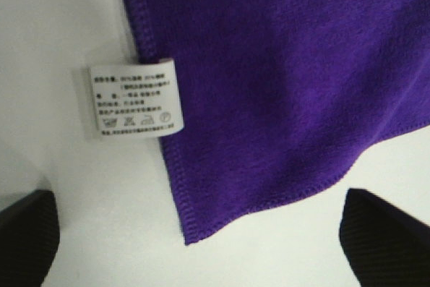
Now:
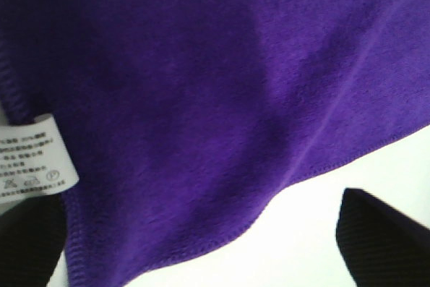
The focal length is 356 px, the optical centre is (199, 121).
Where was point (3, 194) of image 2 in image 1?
[122, 131]
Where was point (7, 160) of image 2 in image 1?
[130, 97]
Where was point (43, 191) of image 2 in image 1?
[156, 131]
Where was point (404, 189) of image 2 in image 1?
out of view
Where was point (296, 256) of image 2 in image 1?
hidden
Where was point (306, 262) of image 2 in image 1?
hidden
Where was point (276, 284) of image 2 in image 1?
hidden
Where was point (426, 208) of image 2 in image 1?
out of view
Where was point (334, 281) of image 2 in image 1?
hidden
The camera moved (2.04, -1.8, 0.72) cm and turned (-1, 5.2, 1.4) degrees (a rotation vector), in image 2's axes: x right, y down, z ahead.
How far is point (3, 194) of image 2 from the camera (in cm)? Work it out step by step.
In image 1: (122, 131)
Lens distortion: small
Corrected for the turn = (122, 131) rotated by (1, -5.2, -1.4) degrees = (88, 127)
Disparity in x = 88 - 3 = 85 px
Pixels from centre = 88 - 199 = -111 px
Depth = (focal length * move right - pixels from centre * move ahead) / disparity = (356 * 2.04 - (-111) * 0.72) / 85 = (726.24 - (-79.92)) / 85 = 806.16 / 85 = 9.5 cm
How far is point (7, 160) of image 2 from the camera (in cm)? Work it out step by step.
In image 1: (130, 97)
Lens distortion: small
Corrected for the turn = (130, 97) rotated by (1, -5.2, -1.4) degrees = (95, 92)
Disparity in x = 95 - 7 = 88 px
Pixels from centre = 95 - 199 = -104 px
Depth = (focal length * move right - pixels from centre * move ahead) / disparity = (356 * 2.04 - (-104) * 0.72) / 88 = (726.24 - (-74.88)) / 88 = 801.12 / 88 = 9.1 cm
